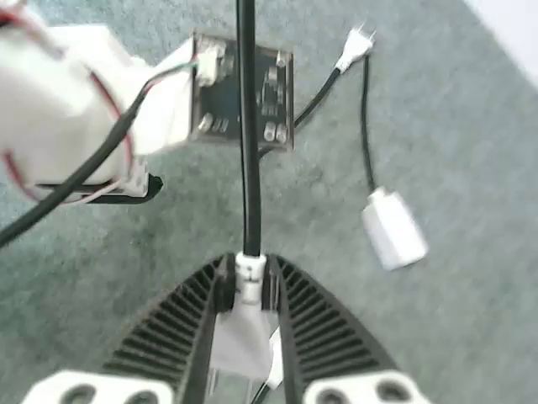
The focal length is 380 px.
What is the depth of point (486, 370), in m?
0.277
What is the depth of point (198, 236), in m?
0.262
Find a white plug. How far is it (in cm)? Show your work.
Location: (397, 237)
Endpoints: (374, 193), (409, 264)
Span in the image = √((409 - 374)² + (264 - 193)²) = 79 px
True span ≈ 5.6 cm
Depth = focal length · true span / span in the image = 380 · 5.6 / 79 = 26.9 cm
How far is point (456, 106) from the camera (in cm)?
35.2
